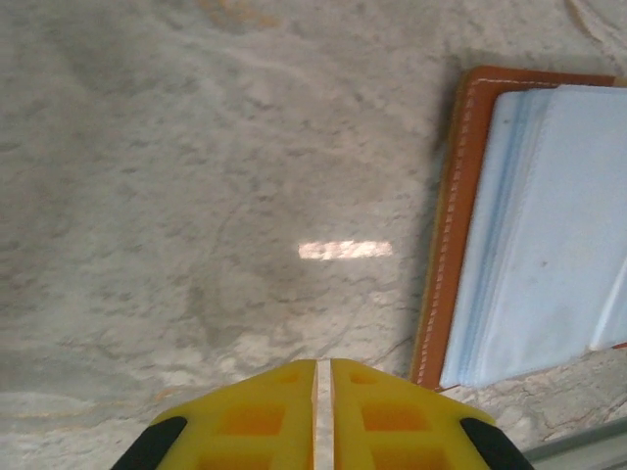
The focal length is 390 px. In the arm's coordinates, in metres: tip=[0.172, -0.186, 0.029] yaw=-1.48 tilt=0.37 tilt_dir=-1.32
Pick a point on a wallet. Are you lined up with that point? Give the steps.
Wallet: pixel (525, 294)
Spot straight below the gripper: (298, 332)
Error right in the image ≈ 0.071 m
Error up in the image ≈ 0.005 m
Image right, in the arm's axes = (cos(yaw), sin(yaw)) = (cos(-1.48), sin(-1.48)) = (0.091, -0.996)
Image up, in the arm's axes = (-sin(yaw), cos(yaw)) = (0.996, 0.091)
Move = error right × image right + error up × image up = 0.071 × (0.091, -0.996) + 0.005 × (0.996, 0.091) = (0.011, -0.070) m
New position = tip + move = (0.172, -0.186) + (0.011, -0.070) = (0.183, -0.256) m
Distance to move = √(0.011² + (-0.070)²) = 0.071 m
Lined up (within 0.02 m)? 0.071 ≥ 0.02, so no
